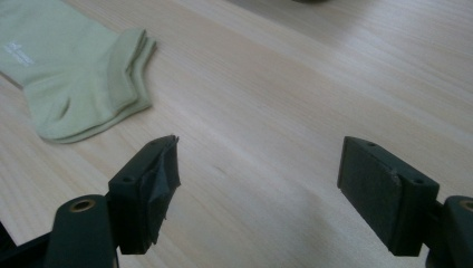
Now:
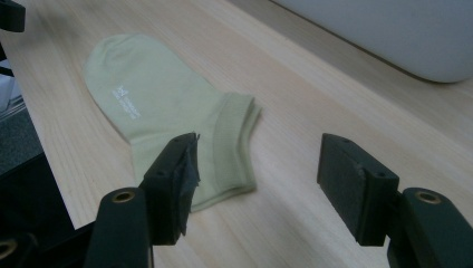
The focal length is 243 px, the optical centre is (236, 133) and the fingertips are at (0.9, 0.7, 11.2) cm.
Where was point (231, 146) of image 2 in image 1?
[120, 69]
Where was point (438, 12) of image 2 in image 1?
out of view
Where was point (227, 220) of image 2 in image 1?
[125, 137]
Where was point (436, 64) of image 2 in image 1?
out of view
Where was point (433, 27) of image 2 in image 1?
out of view
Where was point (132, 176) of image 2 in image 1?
[28, 117]
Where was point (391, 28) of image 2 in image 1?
out of view
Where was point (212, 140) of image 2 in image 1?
[106, 70]
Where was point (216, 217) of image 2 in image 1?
[116, 136]
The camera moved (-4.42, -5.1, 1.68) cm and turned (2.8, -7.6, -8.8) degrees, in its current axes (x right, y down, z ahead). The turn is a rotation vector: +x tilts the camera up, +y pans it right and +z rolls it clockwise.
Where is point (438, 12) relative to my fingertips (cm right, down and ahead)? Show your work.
Match in image 1: out of view, so can't triangulate
Estimated depth ≈ 14.2 cm
Right of the camera = (x - centre x) · depth / focal length = (438 - 236) · 14.2 / 243 = 11.8 cm
Down from the camera = (y - centre y) · depth / focal length = (12 - 133) · 14.2 / 243 = -7.1 cm
Offset = (right, down, depth) - fingertips = (11.8, -7.1, 14.2) - (0.9, 0.7, 11.2) = (10.9, -7.8, 3.0) cm
Between the fingers? no
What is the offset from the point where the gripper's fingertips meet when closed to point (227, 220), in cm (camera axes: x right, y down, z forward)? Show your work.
Match in image 1: (125, 137)
Lens distortion: small
Corrected for the turn = (125, 137) rotated by (-2.8, 7.6, 8.8) degrees = (162, 135)
Disparity in y = 135 - 220 = -85 px
Pixels from centre = 135 - 133 = 2 px
Depth = (focal length · move down - pixels from centre · move ahead) / disparity = (243 · (-5.1) - 2 · 1.68) / (-85) = (-1239.3 - 3.36) / (-85) = -1242.66 / (-85) = 14.6 cm
Right of the camera = (x - centre x) · depth / focal length = (227 - 236) · 14.6 / 243 = -0.5 cm
Down from the camera = (y - centre y) · depth / focal length = (220 - 133) · 14.6 / 243 = 5.2 cm
Offset = (right, down, depth) - fingertips = (-0.5, 5.2, 14.6) - (0.9, 0.7, 11.2) = (-1.4, 4.5, 3.4) cm
Between the fingers? no
